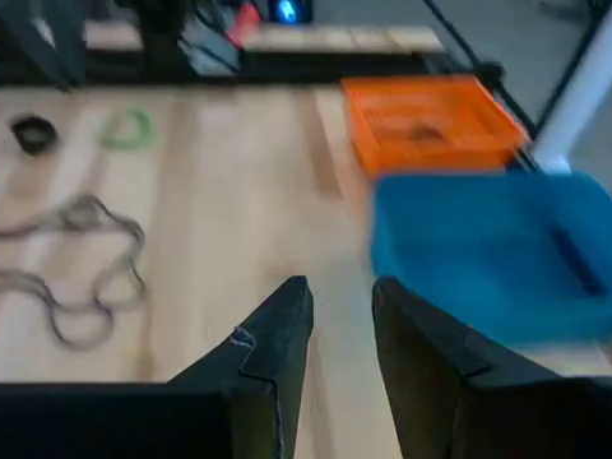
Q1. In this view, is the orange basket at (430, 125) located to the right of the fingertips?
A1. Yes.

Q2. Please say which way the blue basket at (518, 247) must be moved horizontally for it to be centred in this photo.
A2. left

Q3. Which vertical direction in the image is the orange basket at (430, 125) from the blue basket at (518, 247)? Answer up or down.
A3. up

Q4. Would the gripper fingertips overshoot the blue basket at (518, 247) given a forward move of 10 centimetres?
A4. No.

